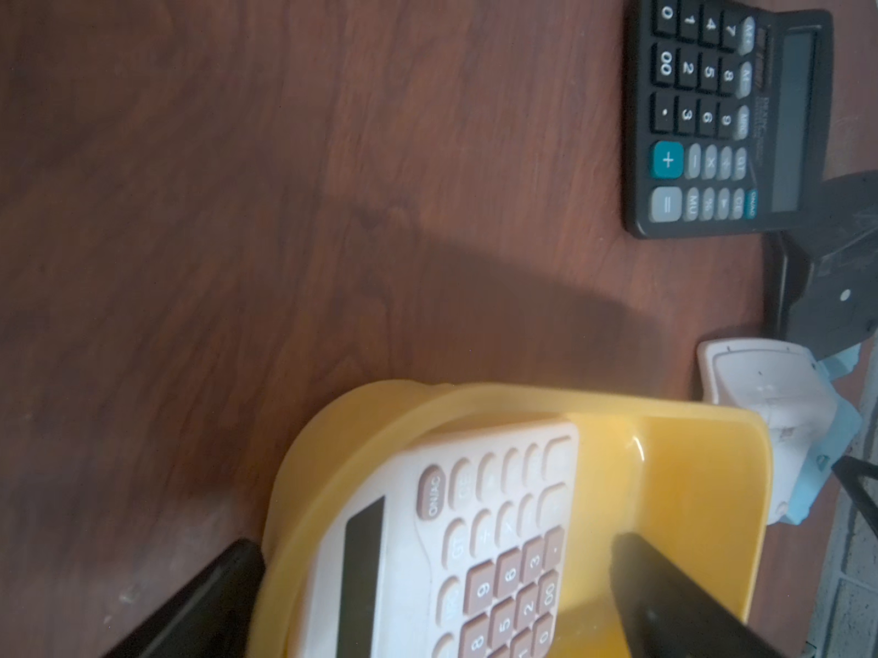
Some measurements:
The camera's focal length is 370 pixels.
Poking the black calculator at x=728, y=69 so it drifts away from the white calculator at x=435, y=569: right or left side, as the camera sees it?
left
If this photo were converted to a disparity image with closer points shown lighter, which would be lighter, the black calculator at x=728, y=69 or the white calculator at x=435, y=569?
the white calculator
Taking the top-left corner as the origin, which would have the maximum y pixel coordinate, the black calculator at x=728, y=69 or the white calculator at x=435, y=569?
the white calculator
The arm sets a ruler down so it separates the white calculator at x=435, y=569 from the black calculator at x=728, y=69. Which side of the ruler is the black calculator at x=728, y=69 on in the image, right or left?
right
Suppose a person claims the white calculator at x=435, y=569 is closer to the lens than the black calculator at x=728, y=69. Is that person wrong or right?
right
